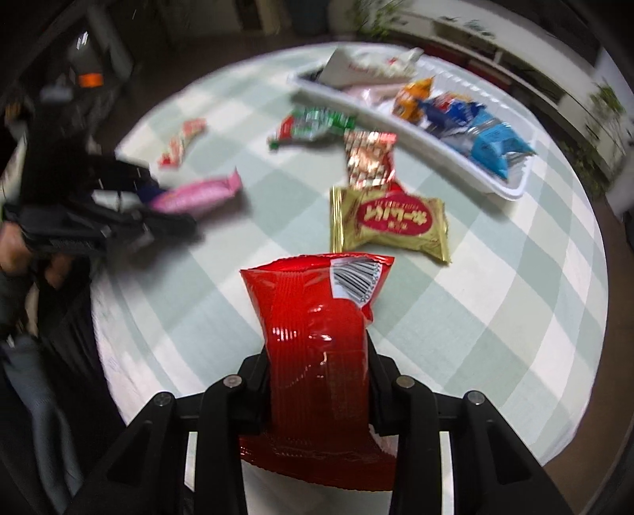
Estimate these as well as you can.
camera to pixel (195,369) distance pls
In millimetres, please.
135 mm
I'm trying to figure out how much farther back pixel (241,83) is than the foil bag at (317,357). Any idea? In millimetres, please.
196 mm
depth of pixel (343,400)
In millimetres, please.
66 mm
